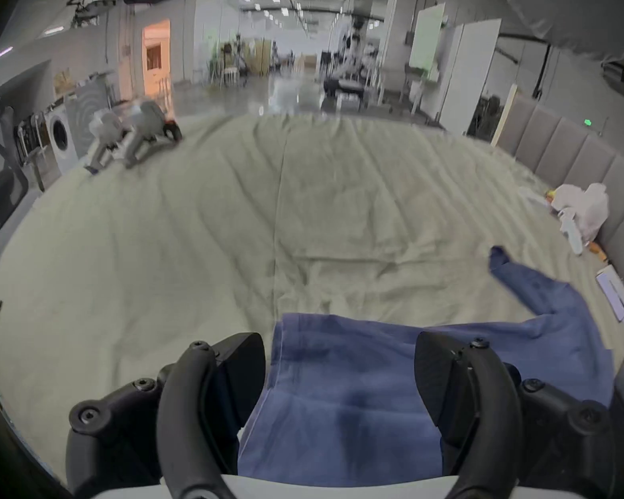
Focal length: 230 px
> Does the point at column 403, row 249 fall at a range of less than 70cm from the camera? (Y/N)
Y
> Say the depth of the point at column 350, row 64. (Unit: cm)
The camera sees the point at column 350, row 64 at a depth of 285.3cm.
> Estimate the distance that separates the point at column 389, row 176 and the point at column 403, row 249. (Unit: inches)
In the real scene, the point at column 389, row 176 and the point at column 403, row 249 are separated by 9.0in, point to point.
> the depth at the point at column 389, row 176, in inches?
From the viewpoint of this photo, the point at column 389, row 176 is 18.4in away.
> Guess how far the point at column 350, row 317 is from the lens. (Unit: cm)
The point at column 350, row 317 is at a depth of 23.6cm.
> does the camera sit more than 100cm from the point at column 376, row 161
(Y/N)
N
